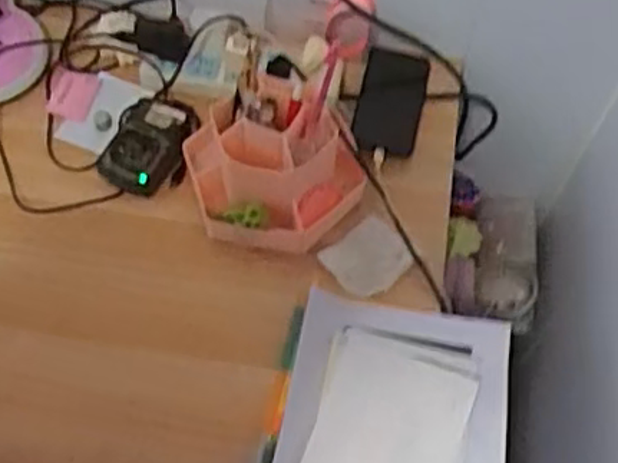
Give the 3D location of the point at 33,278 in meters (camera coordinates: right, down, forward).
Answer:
(-0.286, 0.049, 0.879)

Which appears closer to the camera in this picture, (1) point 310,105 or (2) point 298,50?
(1) point 310,105

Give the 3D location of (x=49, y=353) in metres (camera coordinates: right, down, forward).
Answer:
(-0.256, 0.120, 0.832)

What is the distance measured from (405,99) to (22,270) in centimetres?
48.7

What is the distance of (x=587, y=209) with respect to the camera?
126.0 cm

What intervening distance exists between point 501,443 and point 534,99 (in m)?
0.45

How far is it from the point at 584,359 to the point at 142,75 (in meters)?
0.84

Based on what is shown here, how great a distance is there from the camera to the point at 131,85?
1009 mm

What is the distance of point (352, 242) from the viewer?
35.17 inches

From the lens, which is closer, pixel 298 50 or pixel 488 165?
pixel 298 50

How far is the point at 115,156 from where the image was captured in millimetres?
919

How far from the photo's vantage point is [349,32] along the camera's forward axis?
1001 mm

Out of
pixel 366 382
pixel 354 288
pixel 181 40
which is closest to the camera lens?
pixel 366 382

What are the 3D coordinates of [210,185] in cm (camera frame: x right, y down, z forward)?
(-10.6, -4.9, 90.9)

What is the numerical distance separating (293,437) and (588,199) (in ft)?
2.24

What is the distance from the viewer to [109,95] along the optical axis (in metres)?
1.00

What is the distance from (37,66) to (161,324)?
36.3 centimetres

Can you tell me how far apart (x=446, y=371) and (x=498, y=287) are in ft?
1.38

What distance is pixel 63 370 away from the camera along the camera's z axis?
2.705 feet

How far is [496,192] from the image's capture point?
128.4 cm

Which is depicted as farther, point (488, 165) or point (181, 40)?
point (488, 165)

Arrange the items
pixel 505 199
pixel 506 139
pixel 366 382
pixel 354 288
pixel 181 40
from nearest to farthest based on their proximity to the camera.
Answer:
pixel 366 382 < pixel 354 288 < pixel 181 40 < pixel 506 139 < pixel 505 199

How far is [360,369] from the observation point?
2.600ft
